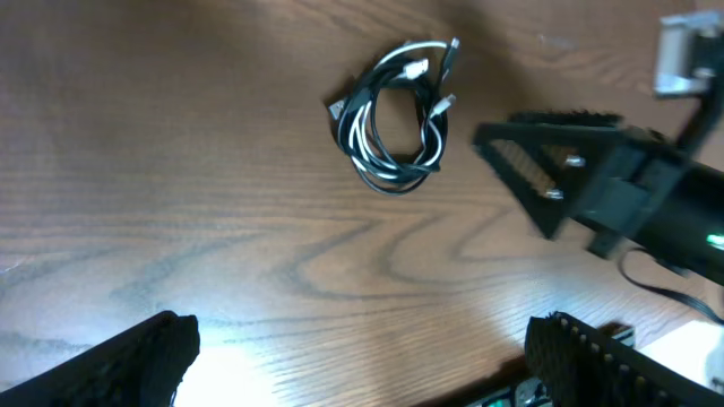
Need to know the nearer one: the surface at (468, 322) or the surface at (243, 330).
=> The nearer to the camera, of the surface at (468, 322) and the surface at (243, 330), is the surface at (243, 330).
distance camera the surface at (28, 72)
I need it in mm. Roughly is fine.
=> Seen from the camera, the surface at (28, 72) lies at a depth of 227 millimetres.
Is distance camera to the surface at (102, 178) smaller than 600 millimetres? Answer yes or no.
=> yes
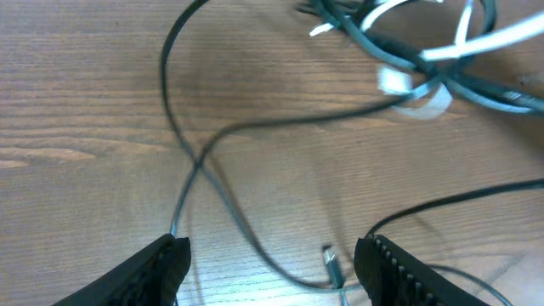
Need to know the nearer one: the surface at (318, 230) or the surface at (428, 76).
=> The nearer to the camera, of the surface at (318, 230) and the surface at (428, 76), is the surface at (318, 230).
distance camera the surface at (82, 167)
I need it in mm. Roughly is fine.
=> Seen from the camera, the surface at (82, 167) lies at a depth of 274 millimetres.
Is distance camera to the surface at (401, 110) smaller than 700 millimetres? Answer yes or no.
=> yes
